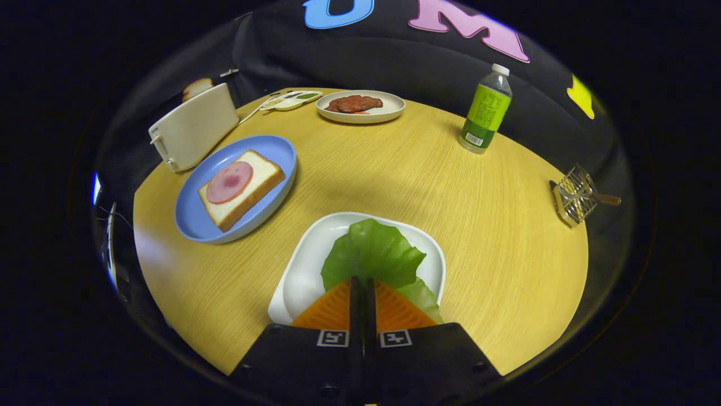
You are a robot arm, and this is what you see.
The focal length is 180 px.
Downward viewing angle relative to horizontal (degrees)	55°
